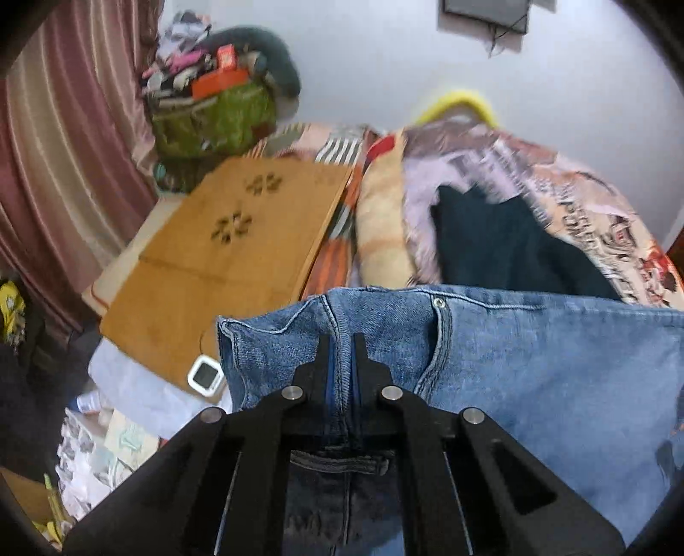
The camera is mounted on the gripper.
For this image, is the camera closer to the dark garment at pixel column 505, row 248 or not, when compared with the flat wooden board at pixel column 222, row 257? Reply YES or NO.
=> YES.
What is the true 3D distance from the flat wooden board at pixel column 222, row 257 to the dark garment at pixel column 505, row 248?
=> Approx. 41.8 cm.
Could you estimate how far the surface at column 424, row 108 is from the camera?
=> Approx. 109.3 cm.
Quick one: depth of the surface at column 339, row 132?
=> Approx. 72.2 cm.
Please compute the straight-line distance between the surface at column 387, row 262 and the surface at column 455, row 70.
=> Approx. 120.5 cm.
